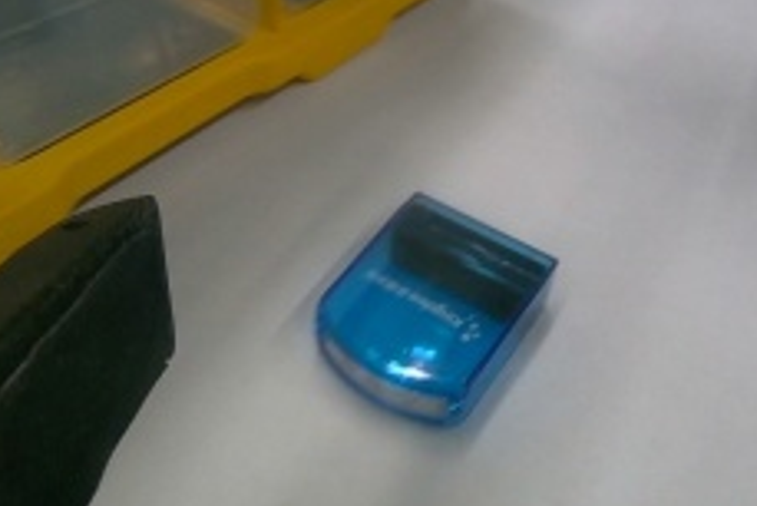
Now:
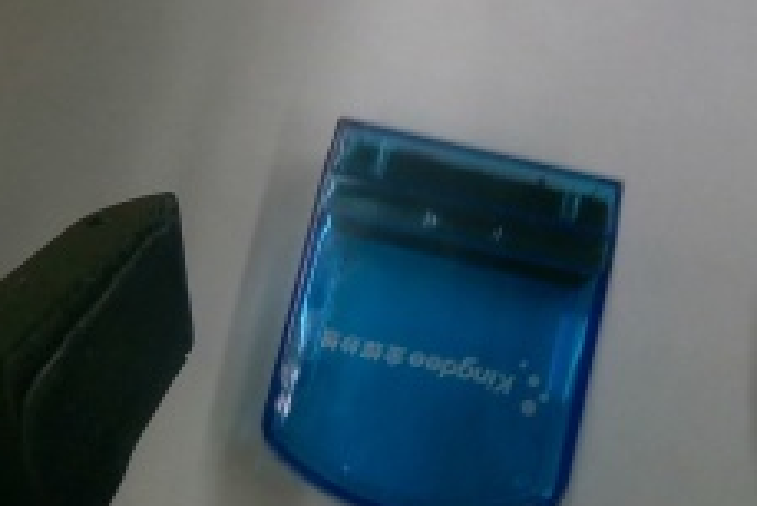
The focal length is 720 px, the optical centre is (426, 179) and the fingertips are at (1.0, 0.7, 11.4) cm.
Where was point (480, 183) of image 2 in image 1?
[477, 238]
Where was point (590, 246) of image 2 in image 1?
[527, 282]
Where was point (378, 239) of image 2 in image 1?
[413, 245]
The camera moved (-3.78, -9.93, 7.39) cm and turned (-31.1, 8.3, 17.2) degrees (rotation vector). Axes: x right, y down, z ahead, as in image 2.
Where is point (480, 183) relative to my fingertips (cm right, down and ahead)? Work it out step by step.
In image 1: (477, 238)
Lens distortion: small
Without the rotation = (477, 238) rotated by (31.1, -8.3, -17.2) degrees = (324, -176)
Parallax in y = -176 - 183 = -359 px
Pixels from centre = -176 - 179 = -355 px
Depth = (focal length * move down - pixels from centre * move ahead) / parallax = (720 * (-9.93) - (-355) * 7.39) / (-359) = (-7149.6 - (-2623.45)) / (-359) = -4526.15 / (-359) = 12.6 cm
Right of the camera = (x - centre x) * depth / focal length = (480 - 426) * 12.6 / 720 = 0.9 cm
Down from the camera = (y - centre y) * depth / focal length = (183 - 179) * 12.6 / 720 = 0.1 cm
Offset = (right, down, depth) - fingertips = (0.9, 0.1, 12.6) - (1.0, 0.7, 11.4) = (-0.1, -0.6, 1.2) cm
Between the fingers? maybe
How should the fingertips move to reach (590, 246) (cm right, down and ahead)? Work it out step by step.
In image 1: (527, 282)
Lens distortion: small
Without the rotation = (527, 282) rotated by (31.1, -8.3, -17.2) degrees = (390, -141)
Parallax in y = -141 - 246 = -387 px
Pixels from centre = -141 - 179 = -320 px
Depth = (focal length * move down - pixels from centre * move ahead) / parallax = (720 * (-9.93) - (-320) * 7.39) / (-387) = (-7149.6 - (-2364.8)) / (-387) = -4784.8 / (-387) = 12.4 cm
Right of the camera = (x - centre x) * depth / focal length = (590 - 426) * 12.4 / 720 = 2.8 cm
Down from the camera = (y - centre y) * depth / focal length = (246 - 179) * 12.4 / 720 = 1.2 cm
Offset = (right, down, depth) - fingertips = (2.8, 1.2, 12.4) - (1.0, 0.7, 11.4) = (1.8, 0.5, 1.0) cm
Between the fingers? maybe
